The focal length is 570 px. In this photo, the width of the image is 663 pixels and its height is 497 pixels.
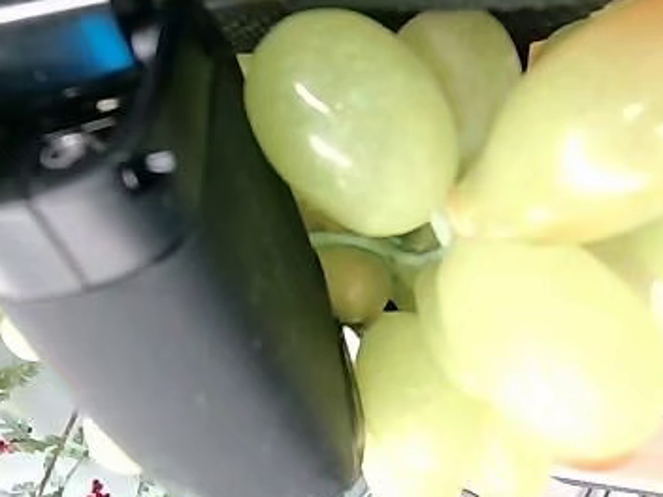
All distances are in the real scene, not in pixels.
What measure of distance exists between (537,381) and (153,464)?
5.1 cm

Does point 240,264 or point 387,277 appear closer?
point 240,264

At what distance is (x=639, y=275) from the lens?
91mm

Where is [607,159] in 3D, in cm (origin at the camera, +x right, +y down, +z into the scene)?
(3.4, -1.1, 7.0)

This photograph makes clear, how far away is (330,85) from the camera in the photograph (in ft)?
0.225

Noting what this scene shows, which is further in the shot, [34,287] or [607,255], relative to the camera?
[607,255]

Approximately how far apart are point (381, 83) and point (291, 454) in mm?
52

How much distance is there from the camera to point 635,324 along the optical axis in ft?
0.256

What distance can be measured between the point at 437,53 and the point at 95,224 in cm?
5.5

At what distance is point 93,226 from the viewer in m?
0.053

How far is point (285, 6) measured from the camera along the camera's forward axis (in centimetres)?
6.3

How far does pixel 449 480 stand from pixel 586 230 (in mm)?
47

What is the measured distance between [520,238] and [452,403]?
0.095ft

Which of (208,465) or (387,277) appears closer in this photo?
(208,465)

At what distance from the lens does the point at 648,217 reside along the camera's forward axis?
0.254 ft

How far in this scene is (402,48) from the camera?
0.245ft

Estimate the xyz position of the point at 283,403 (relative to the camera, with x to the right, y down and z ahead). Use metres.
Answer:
(-0.006, 0.021, 0.077)

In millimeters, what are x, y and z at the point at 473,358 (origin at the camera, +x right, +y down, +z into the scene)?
(20, 16, 81)

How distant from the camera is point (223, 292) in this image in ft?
0.214

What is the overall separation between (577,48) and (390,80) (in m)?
0.024

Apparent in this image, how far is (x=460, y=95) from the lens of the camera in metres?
0.084
